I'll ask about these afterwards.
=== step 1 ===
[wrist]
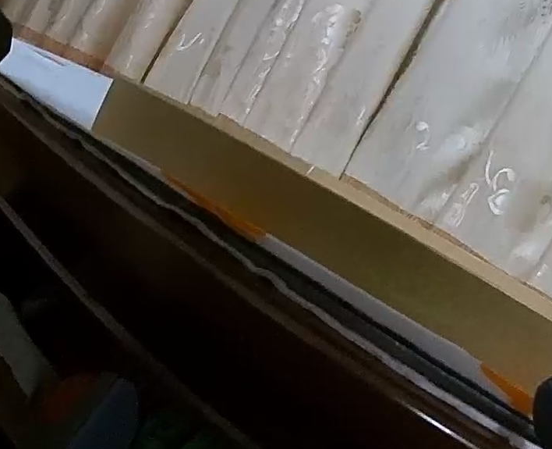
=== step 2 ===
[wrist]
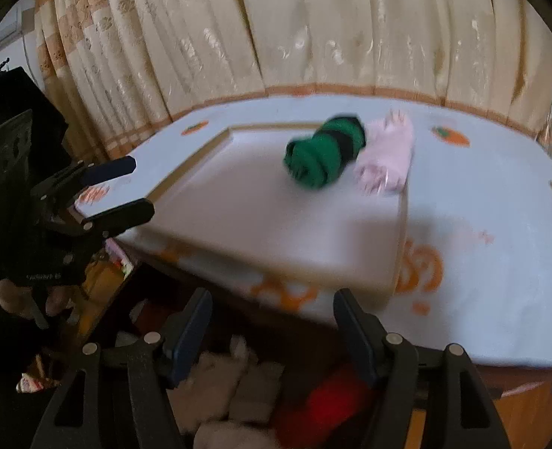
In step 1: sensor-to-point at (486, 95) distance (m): 0.653
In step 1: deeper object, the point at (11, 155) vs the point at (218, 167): point at (11, 155)
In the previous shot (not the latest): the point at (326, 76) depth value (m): 0.762
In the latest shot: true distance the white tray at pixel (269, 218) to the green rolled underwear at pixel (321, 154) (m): 0.088
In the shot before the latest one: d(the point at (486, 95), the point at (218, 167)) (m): 0.608
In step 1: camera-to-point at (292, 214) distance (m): 0.161
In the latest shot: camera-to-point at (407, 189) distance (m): 0.190
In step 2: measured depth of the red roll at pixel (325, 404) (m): 0.190
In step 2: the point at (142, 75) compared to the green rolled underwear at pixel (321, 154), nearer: green rolled underwear at pixel (321, 154)
